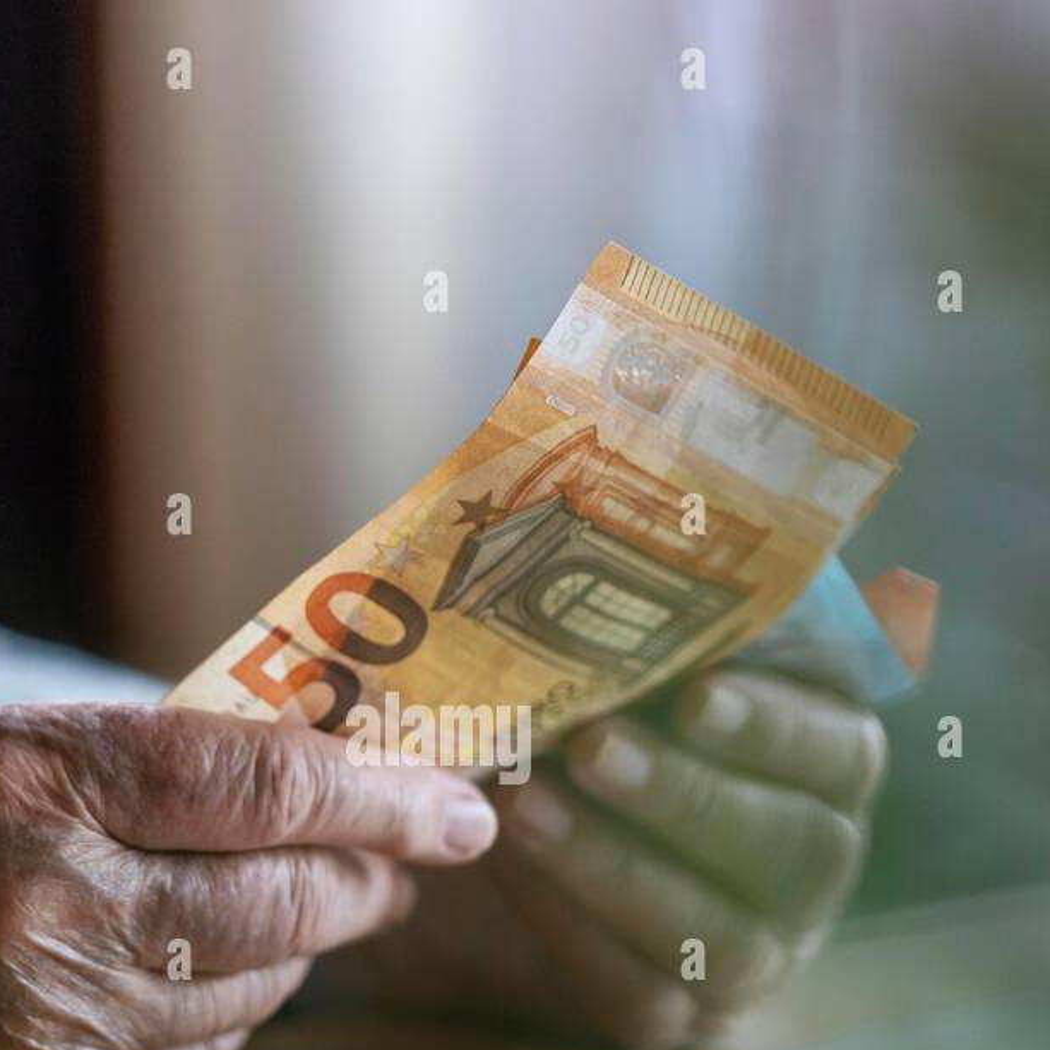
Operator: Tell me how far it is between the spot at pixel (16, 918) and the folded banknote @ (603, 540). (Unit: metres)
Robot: 0.148
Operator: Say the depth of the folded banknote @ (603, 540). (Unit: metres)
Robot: 0.602
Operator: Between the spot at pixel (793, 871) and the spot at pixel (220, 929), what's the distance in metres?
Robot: 0.154
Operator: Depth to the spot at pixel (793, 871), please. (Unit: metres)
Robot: 0.658
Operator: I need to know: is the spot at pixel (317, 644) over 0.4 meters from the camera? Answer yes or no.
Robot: Yes.
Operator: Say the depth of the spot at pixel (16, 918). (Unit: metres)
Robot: 0.530
